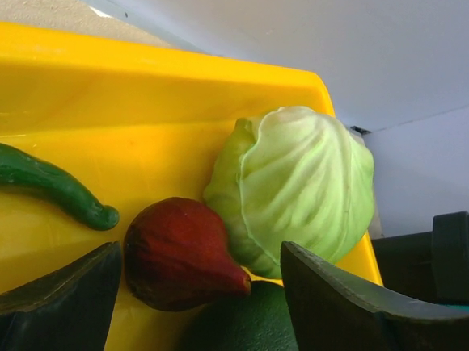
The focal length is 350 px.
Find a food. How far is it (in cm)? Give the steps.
Pixel: (183, 272)
Edges: (168, 198), (194, 306)
Apparent size = √((194 - 168)² + (306 - 198)²) = 111 px
Real size ≈ 4.9 cm
Distance = focal length · real size / apparent size = 350 · 4.9 / 111 = 15.5 cm
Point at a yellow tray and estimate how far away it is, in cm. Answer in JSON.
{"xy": [121, 109], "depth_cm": 15.7}
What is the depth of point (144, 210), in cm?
16.7
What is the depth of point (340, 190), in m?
0.175
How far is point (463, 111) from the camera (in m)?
0.477
